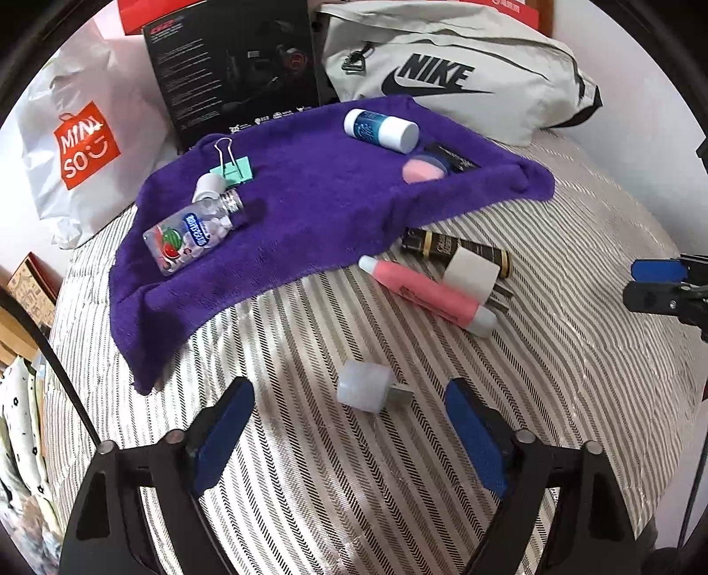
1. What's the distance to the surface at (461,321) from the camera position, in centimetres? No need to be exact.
About 14 centimetres.
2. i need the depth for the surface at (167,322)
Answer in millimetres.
About 142 millimetres.
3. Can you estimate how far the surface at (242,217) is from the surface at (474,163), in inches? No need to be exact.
About 8 inches.
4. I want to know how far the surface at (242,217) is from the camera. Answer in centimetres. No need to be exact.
About 18 centimetres.
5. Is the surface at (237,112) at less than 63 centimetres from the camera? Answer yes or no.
Yes.
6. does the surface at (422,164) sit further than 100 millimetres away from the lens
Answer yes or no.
Yes.
